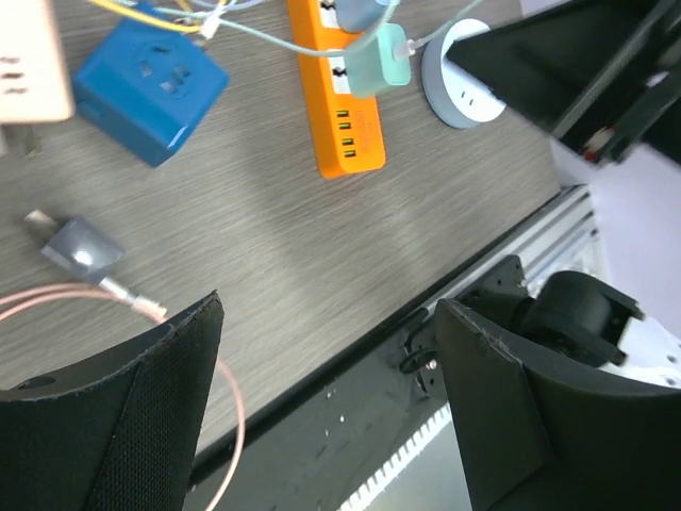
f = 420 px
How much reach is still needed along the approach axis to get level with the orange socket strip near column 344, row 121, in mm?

209 millimetres

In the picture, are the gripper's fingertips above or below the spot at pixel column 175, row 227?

Below

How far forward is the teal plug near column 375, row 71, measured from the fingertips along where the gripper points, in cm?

21.4 centimetres

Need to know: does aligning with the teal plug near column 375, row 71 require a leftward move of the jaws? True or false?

False

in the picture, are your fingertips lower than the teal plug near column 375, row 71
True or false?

True

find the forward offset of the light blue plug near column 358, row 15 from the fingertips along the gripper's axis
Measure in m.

0.254 metres

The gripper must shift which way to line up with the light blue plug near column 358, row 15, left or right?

Right

